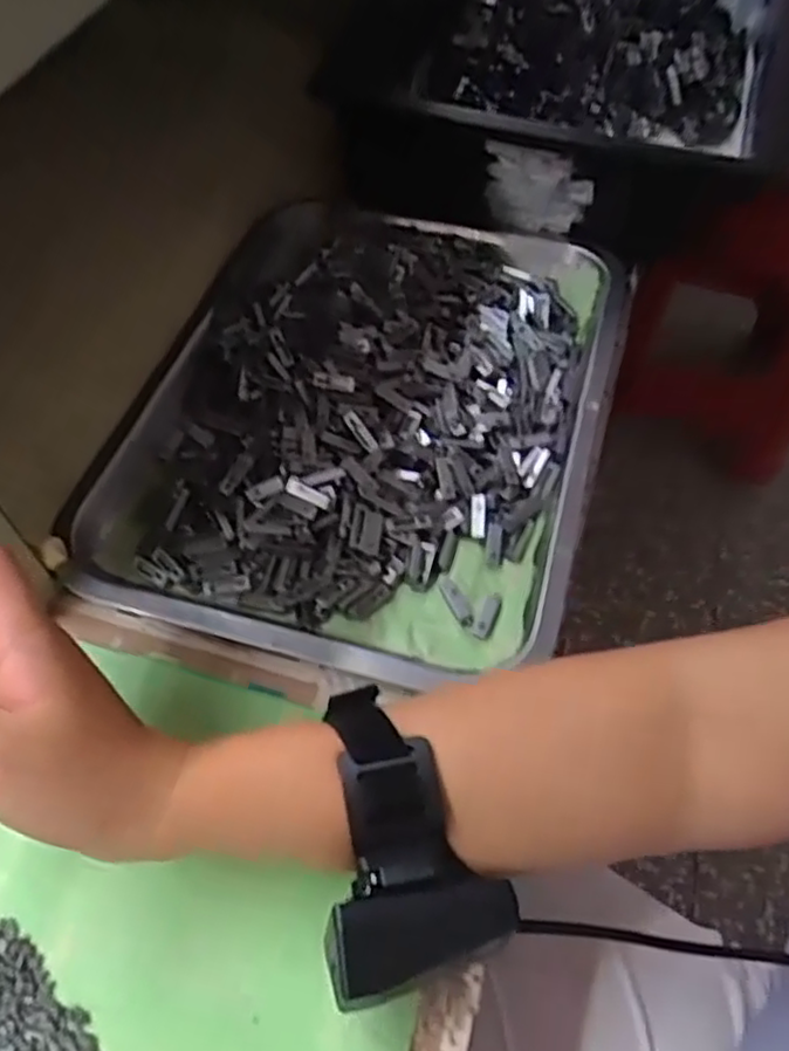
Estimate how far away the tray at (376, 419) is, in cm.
44.4
